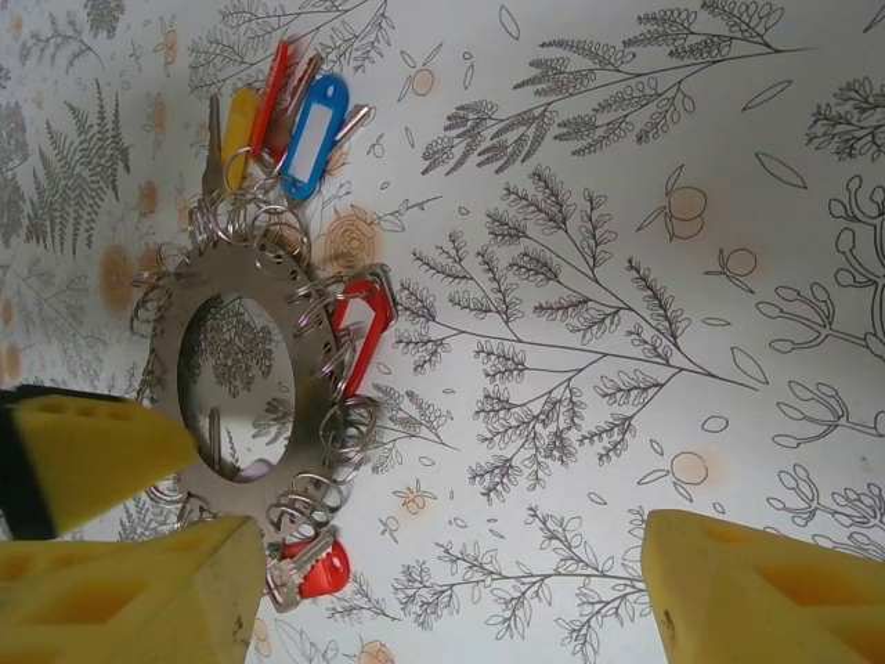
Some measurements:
Scanning the photo bottom row first and moving up, which gets encountered earlier, the red-tagged key at column 327, row 577 or the blue-edged tag at column 321, row 118? Answer: the red-tagged key
If the image were cropped to keep only x < width / 2, would the red-edged tag at column 281, row 58 be cut out? Answer: no
